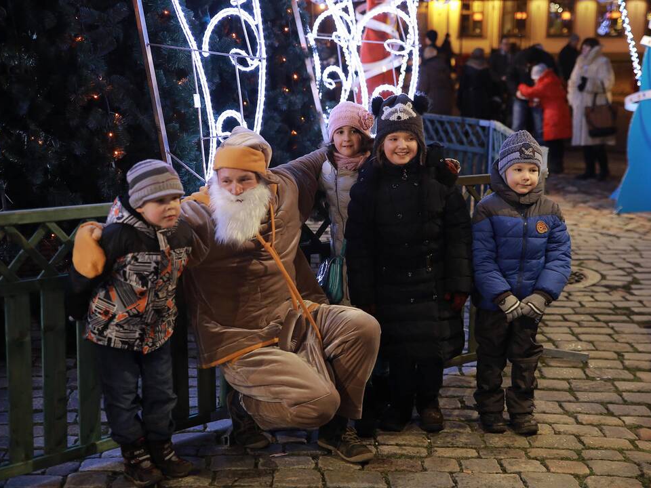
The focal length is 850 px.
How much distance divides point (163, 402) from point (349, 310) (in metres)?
1.09

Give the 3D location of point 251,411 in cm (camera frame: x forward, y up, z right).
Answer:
(445, -88, -39)

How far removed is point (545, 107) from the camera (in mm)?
14050

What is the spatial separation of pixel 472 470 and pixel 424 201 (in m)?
1.46

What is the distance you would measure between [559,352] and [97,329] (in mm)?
3579

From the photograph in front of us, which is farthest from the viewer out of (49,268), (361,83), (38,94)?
(361,83)

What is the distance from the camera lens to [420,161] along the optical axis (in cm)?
472

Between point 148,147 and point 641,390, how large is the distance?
161 inches

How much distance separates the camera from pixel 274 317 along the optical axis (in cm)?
452

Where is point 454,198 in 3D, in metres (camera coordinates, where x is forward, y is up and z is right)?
(4.77, 0.26, 0.73)

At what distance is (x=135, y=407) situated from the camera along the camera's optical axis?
13.6 ft

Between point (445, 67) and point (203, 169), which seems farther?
point (445, 67)

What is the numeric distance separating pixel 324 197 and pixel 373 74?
16.8ft

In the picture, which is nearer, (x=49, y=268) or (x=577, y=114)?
(x=49, y=268)

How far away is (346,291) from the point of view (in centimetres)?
496

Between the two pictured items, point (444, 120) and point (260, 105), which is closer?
point (260, 105)

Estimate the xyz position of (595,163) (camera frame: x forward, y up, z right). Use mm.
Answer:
(14326, 1374, 4570)

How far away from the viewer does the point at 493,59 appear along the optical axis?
1773cm

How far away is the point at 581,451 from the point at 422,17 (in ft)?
88.2

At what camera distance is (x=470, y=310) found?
5.66 metres

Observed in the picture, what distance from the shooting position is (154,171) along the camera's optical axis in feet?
12.8

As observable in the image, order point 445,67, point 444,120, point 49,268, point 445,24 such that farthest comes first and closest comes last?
point 445,24 → point 445,67 → point 444,120 → point 49,268

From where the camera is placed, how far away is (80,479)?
4.30 metres
